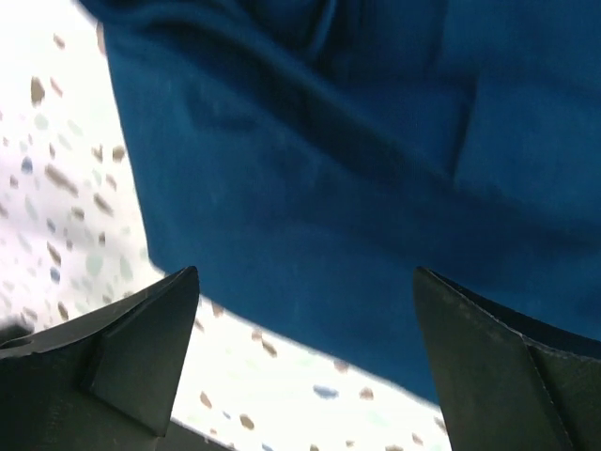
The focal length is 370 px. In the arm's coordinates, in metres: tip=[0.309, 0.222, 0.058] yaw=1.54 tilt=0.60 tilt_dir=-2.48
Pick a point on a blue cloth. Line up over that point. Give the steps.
Blue cloth: at (326, 147)
Going straight down, the gripper lands at: (334, 240)
Offset right in the picture ≈ -0.002 m
Offset up in the picture ≈ 0.046 m
Picture right, in the arm's axes = (cos(yaw), sin(yaw)) = (cos(1.54), sin(1.54)) = (0.031, 1.000)
Picture up, in the arm's axes = (-sin(yaw), cos(yaw)) = (-1.000, 0.031)
Move = offset right × picture right + offset up × picture up = -0.002 × (0.031, 1.000) + 0.046 × (-1.000, 0.031) = (-0.046, -0.001) m
Target = tip + move = (0.309, 0.222) + (-0.046, -0.001) = (0.263, 0.221) m
Length of the move = √((-0.046)² + (-0.001)²) = 0.046 m
Lined up already (within 0.02 m)? 0.046 ≥ 0.02, so no
